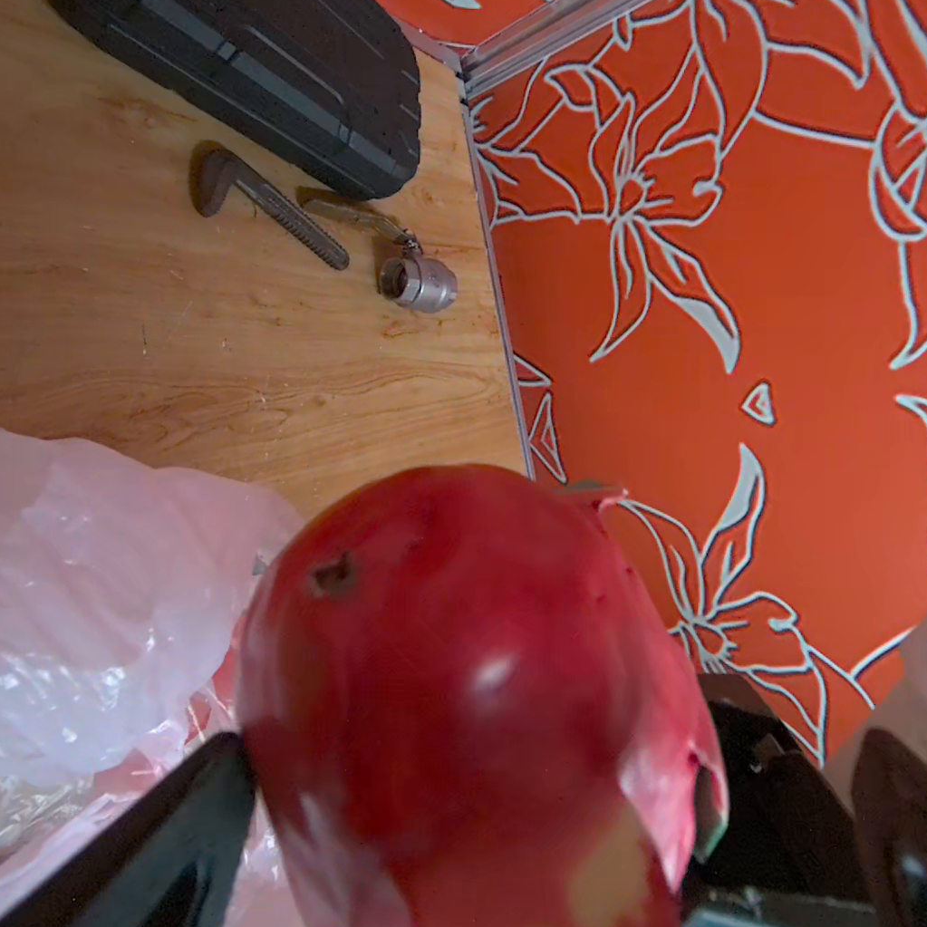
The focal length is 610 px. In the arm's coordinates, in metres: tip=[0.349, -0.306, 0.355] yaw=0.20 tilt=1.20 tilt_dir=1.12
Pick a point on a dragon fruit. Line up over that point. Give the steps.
Dragon fruit: at (477, 717)
Going straight down, the gripper lands at: (543, 768)
Error right in the picture ≈ -0.024 m
Error up in the picture ≈ 0.009 m
Picture right, in the arm's axes = (cos(yaw), sin(yaw)) = (cos(0.20), sin(0.20)) = (0.980, 0.199)
Picture up, in the arm's axes = (-sin(yaw), cos(yaw)) = (-0.199, 0.980)
Move = error right × picture right + error up × picture up = -0.024 × (0.980, 0.199) + 0.009 × (-0.199, 0.980) = (-0.025, 0.004) m
Target = tip + move = (0.349, -0.306) + (-0.025, 0.004) = (0.324, -0.302) m
Distance to move = √((-0.025)² + 0.004²) = 0.025 m
Already lined up (within 0.02 m)? 0.025 ≥ 0.02, so no
